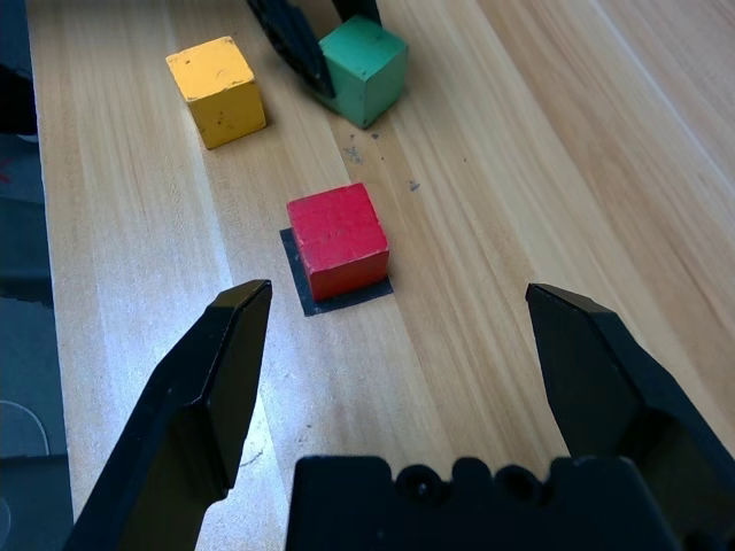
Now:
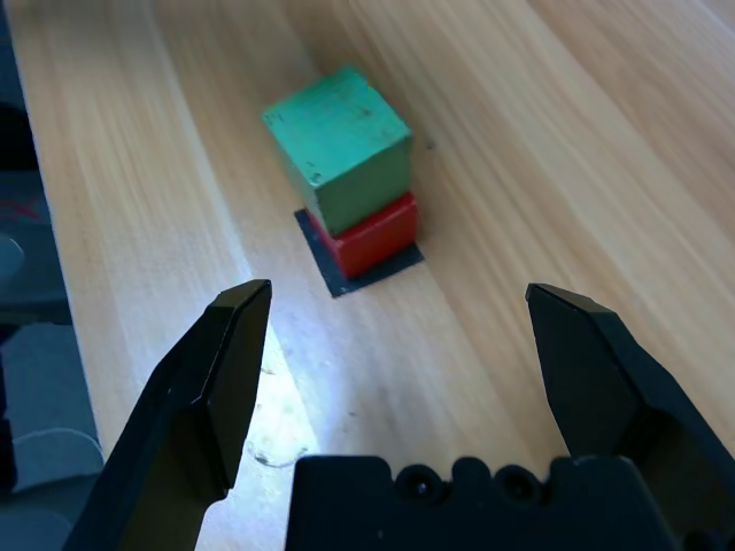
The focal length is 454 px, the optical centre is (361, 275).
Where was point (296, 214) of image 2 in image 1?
[282, 232]
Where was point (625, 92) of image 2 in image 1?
[592, 165]
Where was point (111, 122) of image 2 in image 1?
[116, 115]
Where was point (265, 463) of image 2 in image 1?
hidden
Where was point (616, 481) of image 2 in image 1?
on the gripper
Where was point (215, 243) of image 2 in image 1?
[201, 249]
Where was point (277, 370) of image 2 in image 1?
hidden
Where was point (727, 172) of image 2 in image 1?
[666, 252]
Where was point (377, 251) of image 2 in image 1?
[352, 280]
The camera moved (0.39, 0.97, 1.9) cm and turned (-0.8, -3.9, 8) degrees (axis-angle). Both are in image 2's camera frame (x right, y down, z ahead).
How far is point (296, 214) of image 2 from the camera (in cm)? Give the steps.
Match in image 1: (282, 232)
Lens distortion: small
Without the rotation = (282, 232) rotated by (0.8, 3.9, -8) degrees = (308, 235)
Shift in y = 235 - 214 = 21 px
Pixels from centre = 235 - 275 = -40 px
Depth = (focal length * move down - pixels from centre * move ahead) / shift = (454 * 0.97 - (-40) * 1.9) / 21 = (440.38 - (-76)) / 21 = 516.38 / 21 = 24.6 cm
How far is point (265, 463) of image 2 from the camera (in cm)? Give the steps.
Match in image 1: hidden, so can't triangulate
Depth: about 19.6 cm
